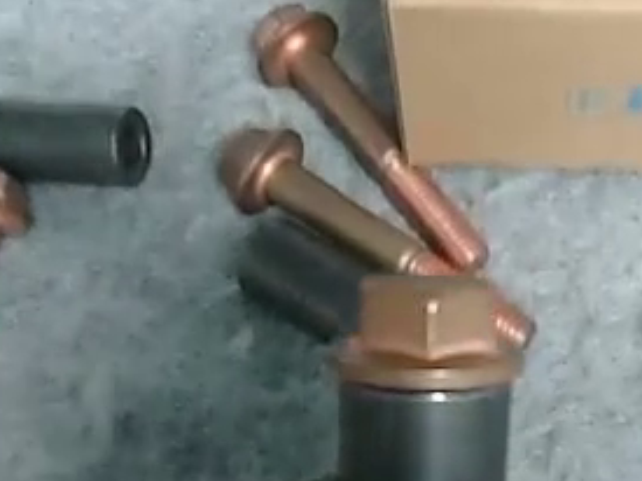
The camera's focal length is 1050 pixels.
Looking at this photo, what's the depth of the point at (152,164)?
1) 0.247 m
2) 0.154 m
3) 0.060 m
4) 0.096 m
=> 1)
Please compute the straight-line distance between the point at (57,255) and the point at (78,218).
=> 0.010 m
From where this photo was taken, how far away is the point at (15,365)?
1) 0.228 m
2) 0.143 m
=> 1)
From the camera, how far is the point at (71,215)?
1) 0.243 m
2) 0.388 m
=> 1)
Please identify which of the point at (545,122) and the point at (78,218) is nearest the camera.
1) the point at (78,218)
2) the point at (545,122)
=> 2)
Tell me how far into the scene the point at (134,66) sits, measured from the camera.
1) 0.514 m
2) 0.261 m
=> 2)
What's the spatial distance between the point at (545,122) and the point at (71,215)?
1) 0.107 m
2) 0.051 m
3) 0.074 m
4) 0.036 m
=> 1)
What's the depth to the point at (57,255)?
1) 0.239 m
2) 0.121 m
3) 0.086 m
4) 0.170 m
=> 1)
